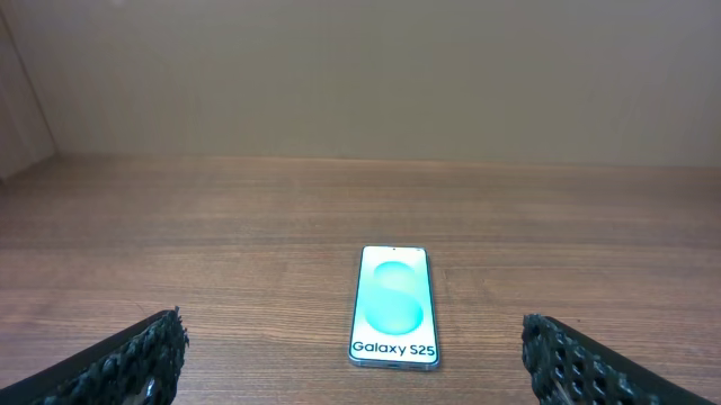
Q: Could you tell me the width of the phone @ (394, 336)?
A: 6.9 centimetres or so.
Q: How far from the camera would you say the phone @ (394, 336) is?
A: Depth: 29.5 centimetres.
